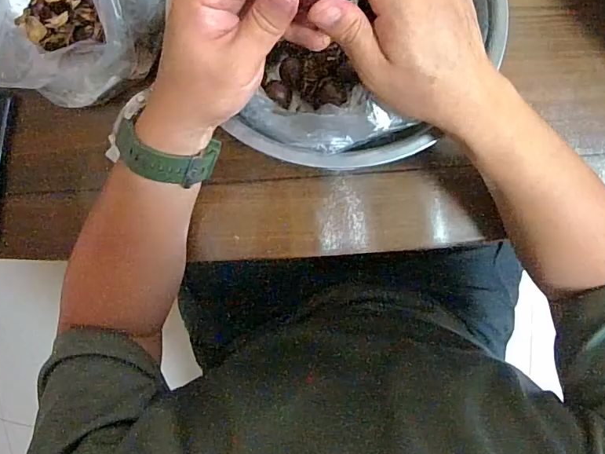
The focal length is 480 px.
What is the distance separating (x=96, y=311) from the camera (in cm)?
37.0

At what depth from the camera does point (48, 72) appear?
323 mm

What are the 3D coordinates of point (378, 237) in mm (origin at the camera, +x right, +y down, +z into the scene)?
(66, 10, 418)

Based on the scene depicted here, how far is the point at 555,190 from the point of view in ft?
0.978

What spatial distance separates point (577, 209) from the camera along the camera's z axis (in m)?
0.304

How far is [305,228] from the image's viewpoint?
0.417m

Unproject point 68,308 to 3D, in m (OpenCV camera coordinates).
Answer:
(-0.201, 0.076, 0.380)

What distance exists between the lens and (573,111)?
1.300 feet

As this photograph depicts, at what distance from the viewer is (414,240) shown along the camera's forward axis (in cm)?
42.5

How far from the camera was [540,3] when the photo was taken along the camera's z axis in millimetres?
391

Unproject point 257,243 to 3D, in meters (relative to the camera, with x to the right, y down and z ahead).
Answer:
(-0.039, 0.015, 0.424)

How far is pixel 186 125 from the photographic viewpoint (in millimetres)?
278
